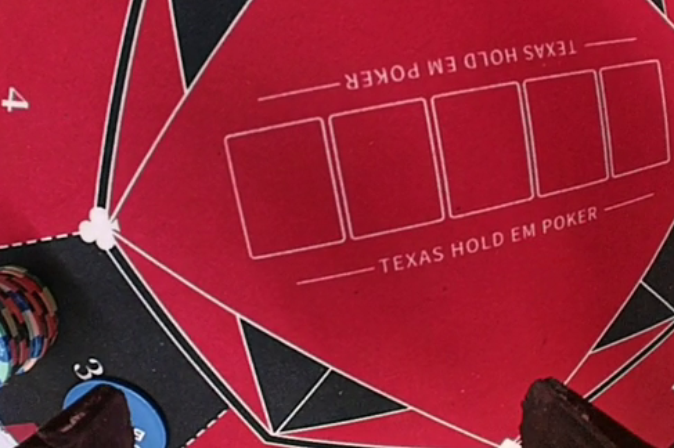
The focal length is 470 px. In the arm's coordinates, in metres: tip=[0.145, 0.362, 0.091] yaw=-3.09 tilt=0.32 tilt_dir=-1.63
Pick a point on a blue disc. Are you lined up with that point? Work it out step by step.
Blue disc: pixel (151, 432)
Spot straight below the gripper: (317, 294)
Error right in the picture: about -0.072 m
Error up in the picture: about -0.064 m
Picture right, in the arm's axes = (cos(yaw), sin(yaw)) = (cos(-3.09), sin(-3.09)) = (-0.999, -0.052)
Picture up, in the arm's axes = (-sin(yaw), cos(yaw)) = (0.052, -0.999)
Move = error right * picture right + error up * picture up = -0.072 * (-0.999, -0.052) + (-0.064) * (0.052, -0.999) = (0.069, 0.068) m
Target = tip + move = (0.145, 0.362) + (0.069, 0.068) = (0.214, 0.430) m
Length of the move = sqrt(0.069^2 + 0.068^2) = 0.097 m
Lined up (within 0.02 m)? 0.097 >= 0.02, so no
